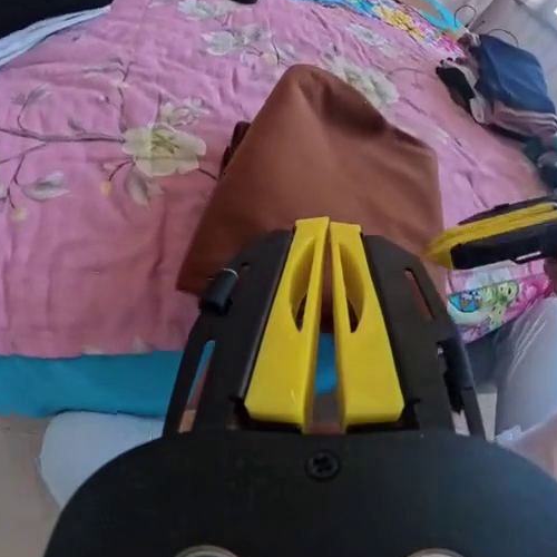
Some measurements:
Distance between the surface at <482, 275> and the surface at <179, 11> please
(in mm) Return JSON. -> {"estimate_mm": 821}
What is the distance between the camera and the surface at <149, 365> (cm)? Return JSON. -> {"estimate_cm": 30.6}
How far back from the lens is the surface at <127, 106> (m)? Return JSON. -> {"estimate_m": 0.379}
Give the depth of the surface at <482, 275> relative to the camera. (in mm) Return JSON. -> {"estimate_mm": 462}
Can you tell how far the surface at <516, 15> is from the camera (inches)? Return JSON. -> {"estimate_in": 48.2}
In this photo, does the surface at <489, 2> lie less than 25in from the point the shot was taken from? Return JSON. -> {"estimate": false}
